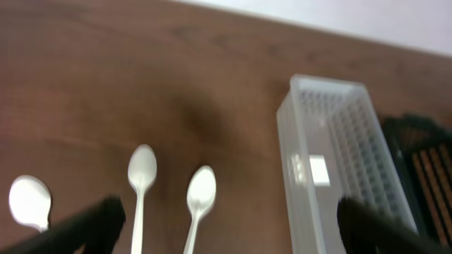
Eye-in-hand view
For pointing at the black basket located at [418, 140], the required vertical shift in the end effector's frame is down.
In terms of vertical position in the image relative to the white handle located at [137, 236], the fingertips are further up.
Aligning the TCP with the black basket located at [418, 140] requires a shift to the right.
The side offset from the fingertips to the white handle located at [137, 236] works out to 11.1 cm left.
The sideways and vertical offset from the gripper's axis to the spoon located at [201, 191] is 3.5 cm left and 14.5 cm down.
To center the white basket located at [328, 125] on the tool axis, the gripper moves 18.8 cm right and 11.2 cm down.
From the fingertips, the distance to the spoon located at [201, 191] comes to 22.8 cm.
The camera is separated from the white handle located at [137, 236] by 28.1 cm.
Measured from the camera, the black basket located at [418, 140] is 38.9 cm away.
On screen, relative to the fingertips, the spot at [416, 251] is lower.
